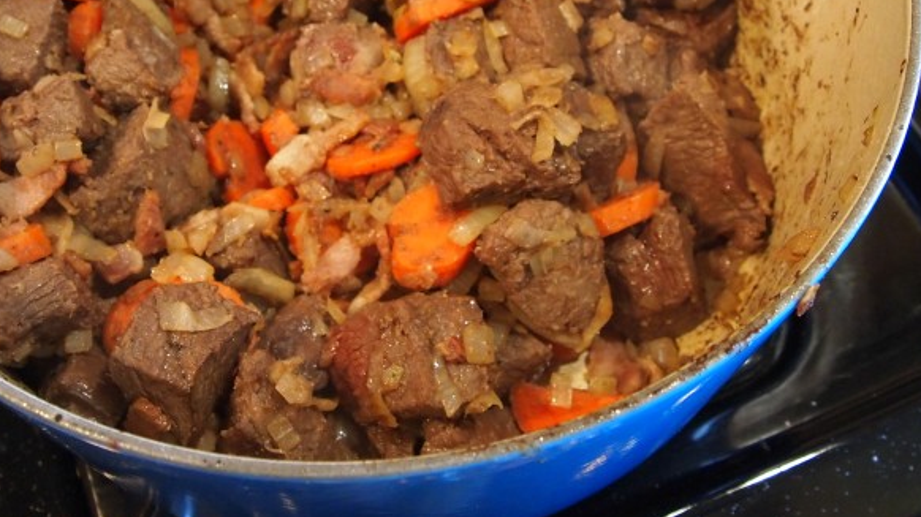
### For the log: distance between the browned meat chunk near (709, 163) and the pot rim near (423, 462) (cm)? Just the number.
15.4

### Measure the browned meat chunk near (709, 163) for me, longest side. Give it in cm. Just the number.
4.9

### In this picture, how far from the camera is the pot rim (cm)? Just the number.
33.0

